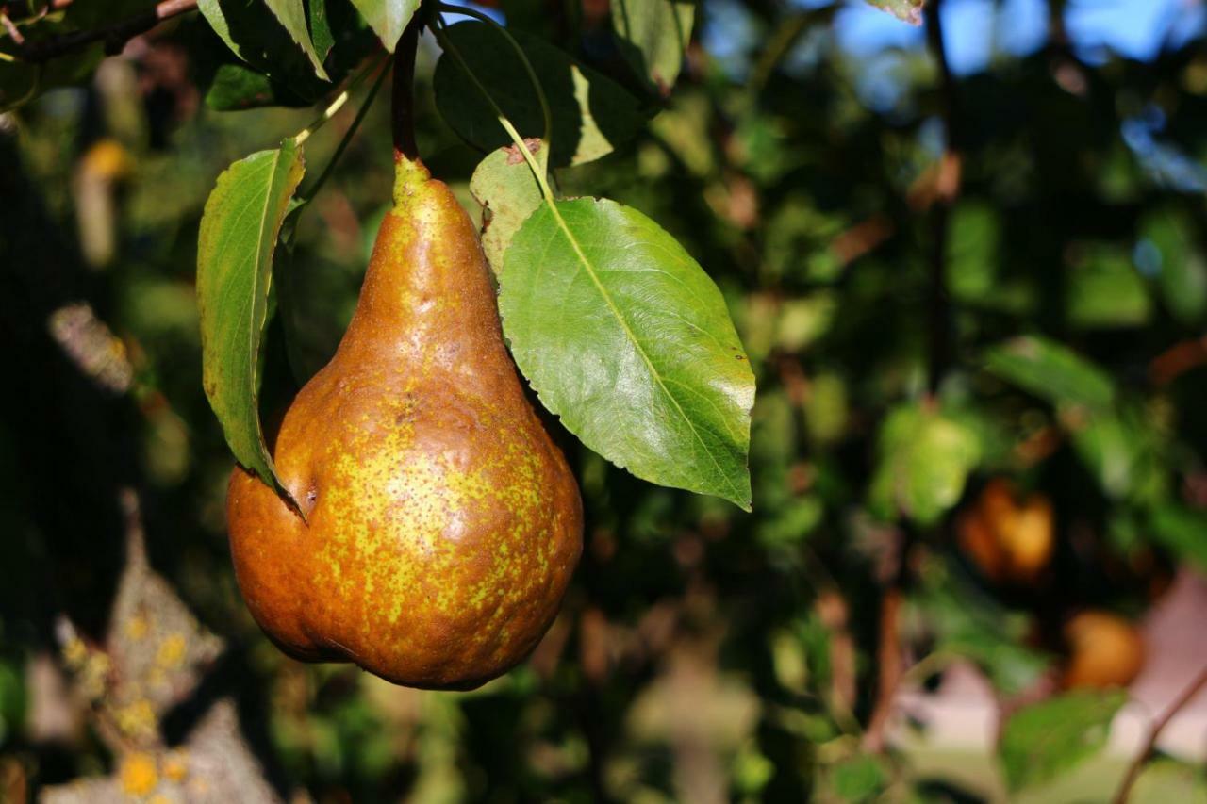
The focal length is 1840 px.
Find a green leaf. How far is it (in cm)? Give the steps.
Pixel: (242, 291)
Endpoints: (236, 458), (253, 154)
Size in the image = √((253 - 236)² + (458 - 154)²) = 304 px
True size ≈ 6.5 cm
Depth = focal length · true size / size in the image = 1840 · 6.5 / 304 = 39.3 cm
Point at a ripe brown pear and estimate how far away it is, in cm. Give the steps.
Pixel: (412, 477)
Endpoints: (397, 680), (419, 162)
Size in the image = √((419 - 397)² + (680 - 162)²) = 518 px
True size ≈ 11.2 cm
Depth = focal length · true size / size in the image = 1840 · 11.2 / 518 = 39.8 cm
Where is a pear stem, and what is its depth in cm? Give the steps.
Pixel: (405, 91)
Endpoints: (402, 159), (417, 12)
Size in the image = √((417 - 402)² + (159 - 12)²) = 148 px
True size ≈ 3.3 cm
Depth = focal length · true size / size in the image = 1840 · 3.3 / 148 = 41.0 cm
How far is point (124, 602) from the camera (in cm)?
58.7
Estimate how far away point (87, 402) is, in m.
0.581
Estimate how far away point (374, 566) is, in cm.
38.6
